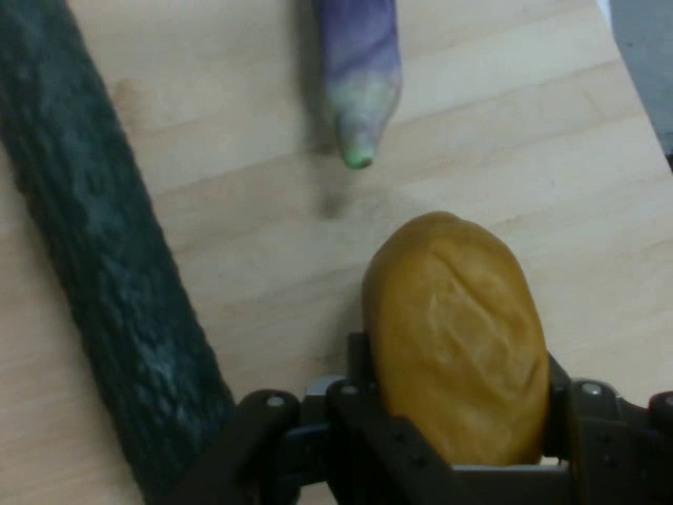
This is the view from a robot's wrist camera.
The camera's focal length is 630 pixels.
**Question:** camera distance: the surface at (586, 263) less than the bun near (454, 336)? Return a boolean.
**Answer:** False

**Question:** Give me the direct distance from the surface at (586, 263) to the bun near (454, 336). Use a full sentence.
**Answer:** The 3D distance between the surface at (586, 263) and the bun near (454, 336) comes to 0.095 metres.

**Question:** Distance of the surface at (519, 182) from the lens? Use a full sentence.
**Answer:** From the viewpoint of this photo, the surface at (519, 182) is 0.216 metres away.

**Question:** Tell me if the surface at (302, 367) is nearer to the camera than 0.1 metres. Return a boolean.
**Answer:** False

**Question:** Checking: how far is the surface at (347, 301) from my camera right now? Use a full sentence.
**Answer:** Seen from the camera, the surface at (347, 301) lies at a depth of 0.210 metres.

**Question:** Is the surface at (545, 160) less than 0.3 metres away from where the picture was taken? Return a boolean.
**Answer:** True

